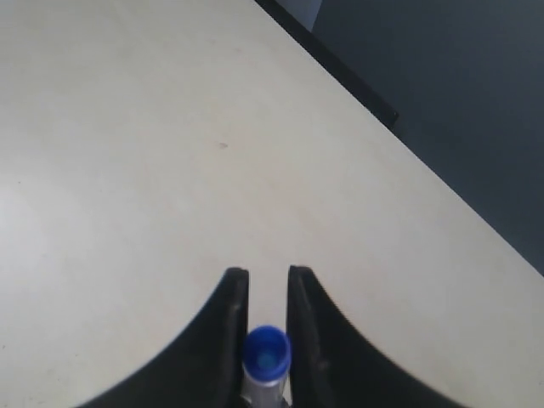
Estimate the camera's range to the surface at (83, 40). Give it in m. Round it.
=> 0.43
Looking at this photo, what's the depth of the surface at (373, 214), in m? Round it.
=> 0.38
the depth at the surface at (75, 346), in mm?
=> 258
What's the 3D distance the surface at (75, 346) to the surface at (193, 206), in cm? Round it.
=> 13
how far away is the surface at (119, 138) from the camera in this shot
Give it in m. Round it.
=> 0.36
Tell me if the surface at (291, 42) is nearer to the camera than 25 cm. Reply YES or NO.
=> NO
